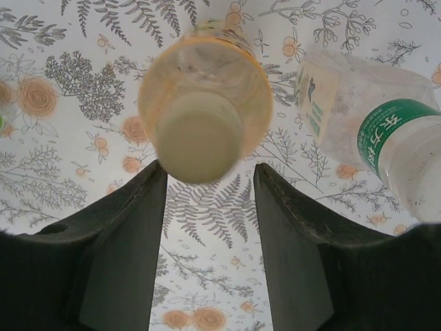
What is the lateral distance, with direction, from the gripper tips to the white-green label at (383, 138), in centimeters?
That's 7.8 cm right.
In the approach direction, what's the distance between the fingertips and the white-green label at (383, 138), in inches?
0.4 in ahead.
